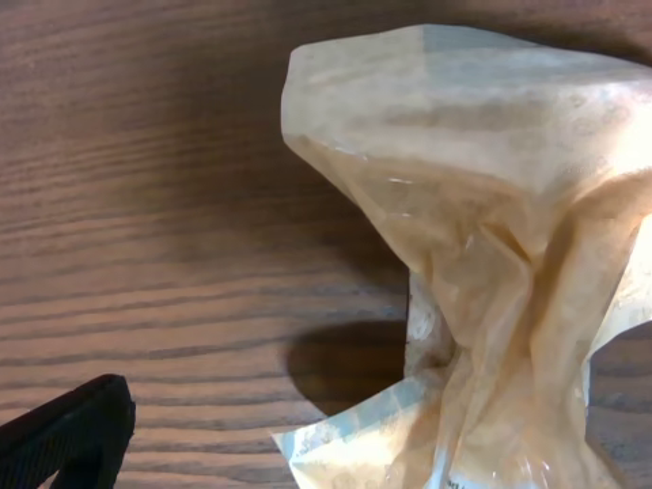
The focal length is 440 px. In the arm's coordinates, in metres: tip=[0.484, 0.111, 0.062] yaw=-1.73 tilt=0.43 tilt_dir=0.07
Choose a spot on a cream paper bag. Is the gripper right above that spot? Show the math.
Cream paper bag: at (552, 171)
Spot straight below the gripper: (356, 328)
Error right in the image ≈ 0.053 m
Error up in the image ≈ 0.052 m
Image right, in the arm's axes = (cos(yaw), sin(yaw)) = (cos(-1.73), sin(-1.73)) = (-0.159, -0.987)
Image up, in the arm's axes = (-sin(yaw), cos(yaw)) = (0.987, -0.159)
Move = error right × image right + error up × image up = 0.053 × (-0.159, -0.987) + 0.052 × (0.987, -0.159) = (0.043, -0.061) m
Target = tip + move = (0.484, 0.111) + (0.043, -0.061) = (0.527, 0.050) m
Length of the move = √(0.043² + (-0.061)²) = 0.075 m
Lined up (within 0.02 m)? 0.075 ≥ 0.02, so no
